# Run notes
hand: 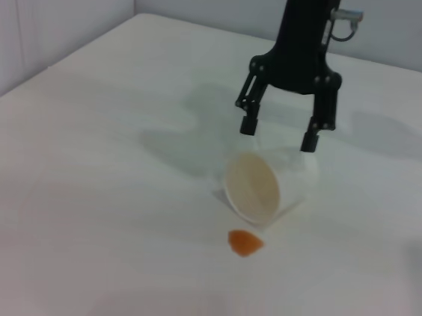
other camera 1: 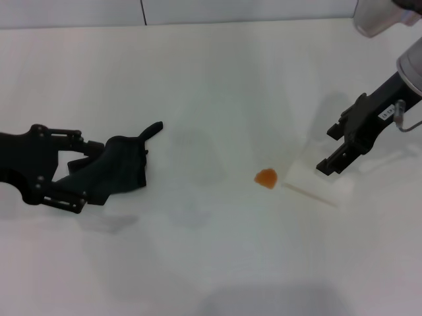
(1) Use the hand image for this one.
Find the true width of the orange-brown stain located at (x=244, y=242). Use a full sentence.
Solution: The true width of the orange-brown stain located at (x=244, y=242) is 3.2 cm.
